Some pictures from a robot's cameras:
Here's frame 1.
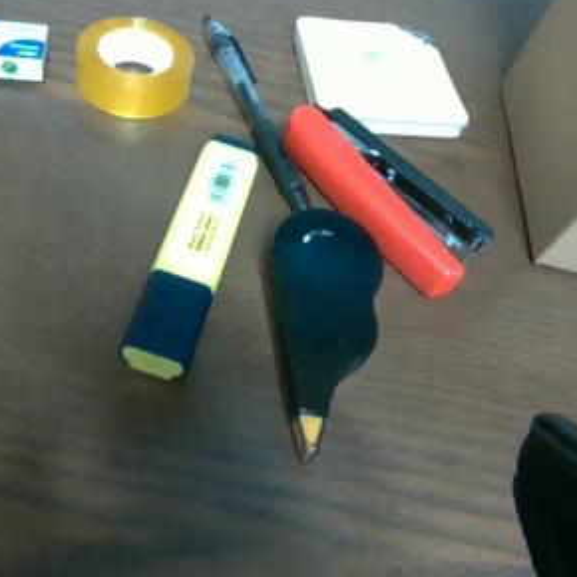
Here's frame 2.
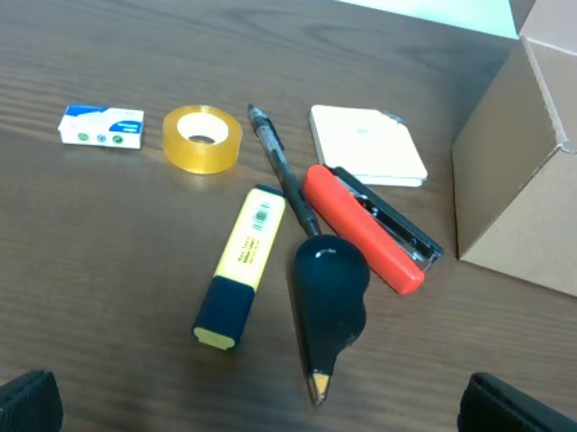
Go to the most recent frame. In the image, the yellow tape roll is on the left.
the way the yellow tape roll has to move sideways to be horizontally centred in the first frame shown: right.
